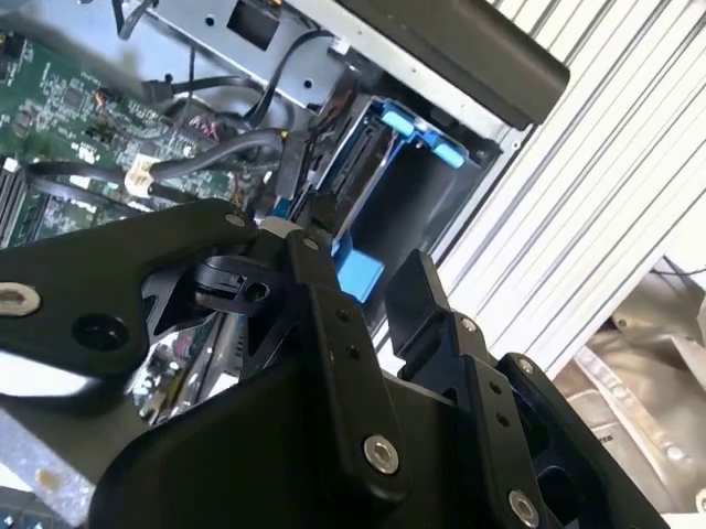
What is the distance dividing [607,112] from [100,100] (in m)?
0.410

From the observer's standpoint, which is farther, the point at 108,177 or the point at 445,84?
the point at 108,177

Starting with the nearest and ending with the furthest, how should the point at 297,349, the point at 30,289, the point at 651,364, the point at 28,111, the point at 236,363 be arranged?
1. the point at 30,289
2. the point at 297,349
3. the point at 236,363
4. the point at 28,111
5. the point at 651,364

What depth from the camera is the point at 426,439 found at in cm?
8.0

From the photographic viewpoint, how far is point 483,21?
18.8 cm

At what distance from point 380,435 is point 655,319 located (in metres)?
0.829

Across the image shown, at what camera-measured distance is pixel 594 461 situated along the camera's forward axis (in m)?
0.089

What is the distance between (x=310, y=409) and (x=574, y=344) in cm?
48.1

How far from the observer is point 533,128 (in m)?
0.207

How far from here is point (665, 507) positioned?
0.494 m

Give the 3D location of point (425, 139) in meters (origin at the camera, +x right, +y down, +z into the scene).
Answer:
(0.041, -0.068, 0.240)

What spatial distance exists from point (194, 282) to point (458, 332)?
6.6cm

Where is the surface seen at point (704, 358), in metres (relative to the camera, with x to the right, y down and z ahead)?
(0.514, 0.139, 0.629)

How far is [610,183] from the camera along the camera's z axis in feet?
1.330

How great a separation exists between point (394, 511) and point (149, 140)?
1.100 ft

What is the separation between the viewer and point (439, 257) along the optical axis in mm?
232

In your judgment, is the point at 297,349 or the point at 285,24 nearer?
the point at 297,349

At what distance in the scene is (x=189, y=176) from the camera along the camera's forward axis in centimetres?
34.2

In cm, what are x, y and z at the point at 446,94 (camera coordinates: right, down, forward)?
(4.3, -7.6, 19.6)

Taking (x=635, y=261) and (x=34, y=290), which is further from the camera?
(x=635, y=261)

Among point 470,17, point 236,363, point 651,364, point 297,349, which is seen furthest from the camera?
point 651,364

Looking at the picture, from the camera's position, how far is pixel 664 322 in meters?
0.719

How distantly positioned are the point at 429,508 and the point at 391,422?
0.014 metres
